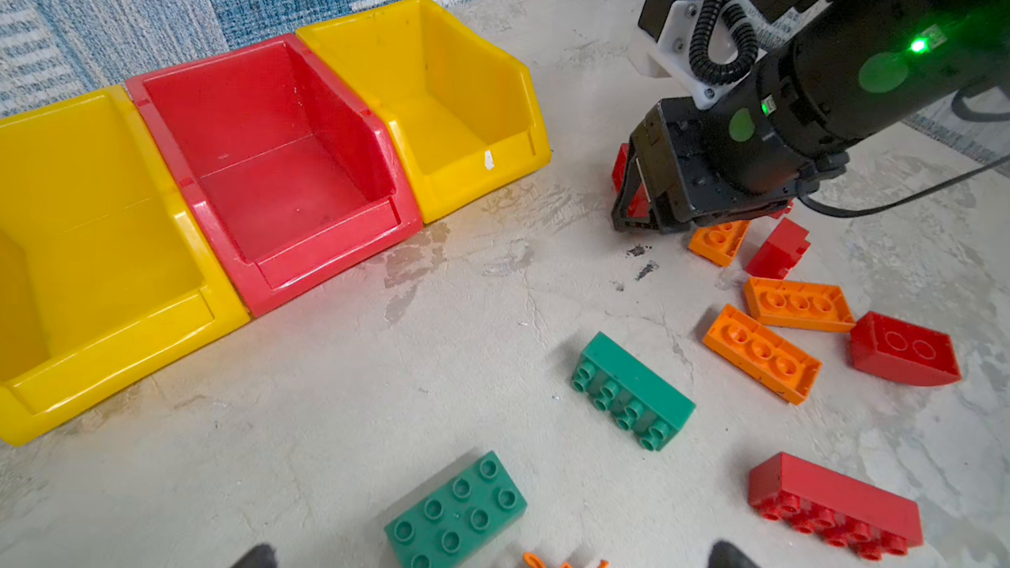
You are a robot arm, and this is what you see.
[request] If the orange brick at (743, 340) is dragged toward the green brick at (477, 504), which side of the orange brick at (743, 340) trails, left or right?
[reply] right
[request] From the viewpoint of someone standing in front of the camera but facing toward the lens, on which side, left or right, does the orange brick at (743, 340) sit relative to the green brick at (477, 504)?
[reply] left
[request] If this photo were mirrored side-to-side, on which side of centre would the orange plate at (717, 241) be: right or left?
[reply] left
